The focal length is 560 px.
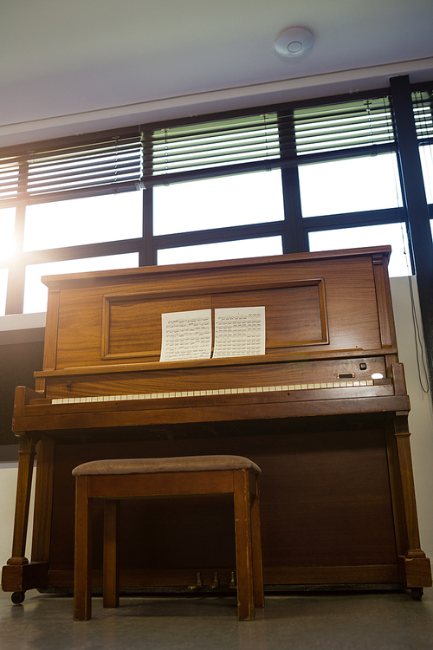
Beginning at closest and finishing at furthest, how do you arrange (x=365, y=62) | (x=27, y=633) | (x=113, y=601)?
(x=27, y=633) < (x=113, y=601) < (x=365, y=62)

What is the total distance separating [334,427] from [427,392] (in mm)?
791

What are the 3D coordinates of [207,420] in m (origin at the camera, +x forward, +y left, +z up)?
(2.18, 0.04, -0.37)

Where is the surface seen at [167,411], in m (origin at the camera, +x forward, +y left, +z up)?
(2.21, 0.19, -0.34)

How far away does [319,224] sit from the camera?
3539 millimetres

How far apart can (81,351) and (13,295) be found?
1.39 m

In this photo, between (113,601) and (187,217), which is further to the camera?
(187,217)

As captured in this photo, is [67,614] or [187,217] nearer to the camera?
[67,614]

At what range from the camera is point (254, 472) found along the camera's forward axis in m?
2.01

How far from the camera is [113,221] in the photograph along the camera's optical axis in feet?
12.7

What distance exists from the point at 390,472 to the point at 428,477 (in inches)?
21.6

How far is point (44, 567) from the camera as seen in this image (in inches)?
97.7

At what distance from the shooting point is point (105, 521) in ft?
7.02

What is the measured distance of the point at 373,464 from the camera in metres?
2.43

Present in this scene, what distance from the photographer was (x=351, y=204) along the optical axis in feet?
11.7

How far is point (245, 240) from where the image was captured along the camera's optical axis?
3641 mm

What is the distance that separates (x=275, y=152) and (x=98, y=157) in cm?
123

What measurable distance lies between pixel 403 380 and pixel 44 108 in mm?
2982

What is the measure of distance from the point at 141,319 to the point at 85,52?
1.69 m

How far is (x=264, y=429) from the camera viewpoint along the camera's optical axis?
8.04 feet

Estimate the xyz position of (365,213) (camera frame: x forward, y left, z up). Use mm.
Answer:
(3500, -923, 692)

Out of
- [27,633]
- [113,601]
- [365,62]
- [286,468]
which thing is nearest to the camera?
[27,633]

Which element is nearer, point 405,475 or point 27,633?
point 27,633
